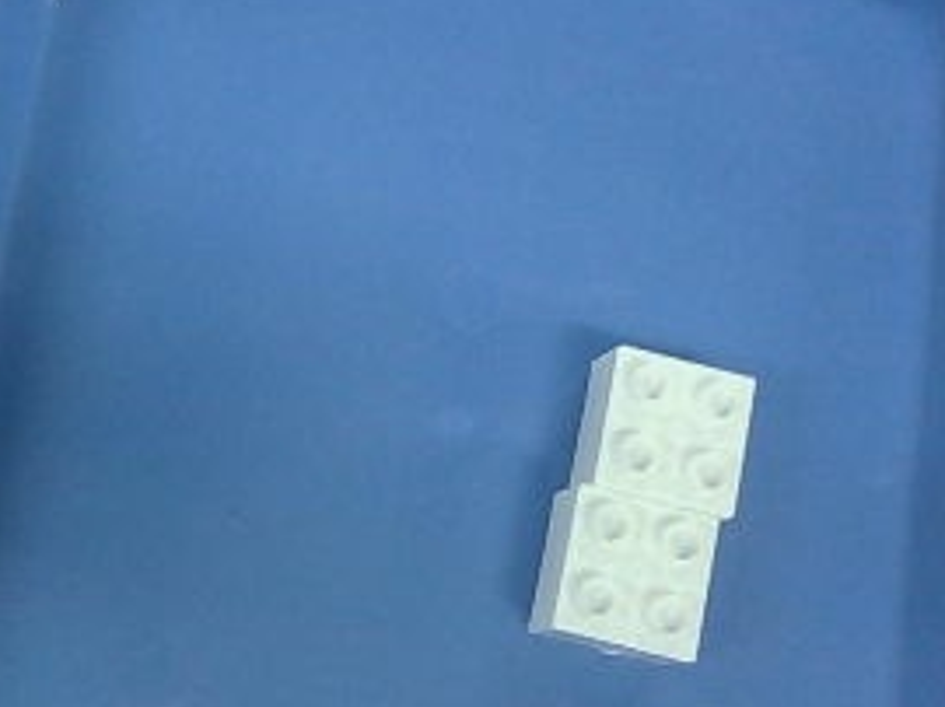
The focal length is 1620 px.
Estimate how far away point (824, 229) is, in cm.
41.7
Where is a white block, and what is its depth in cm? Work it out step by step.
Location: (666, 421)
Edges: (586, 414), (744, 446)
Apparent size = √((744 − 586)² + (446 − 414)²) = 161 px
True size ≈ 3.8 cm
Distance = focal length × true size / apparent size = 1620 × 3.8 / 161 = 38.2 cm
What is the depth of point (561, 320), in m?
0.404
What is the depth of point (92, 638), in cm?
37.3
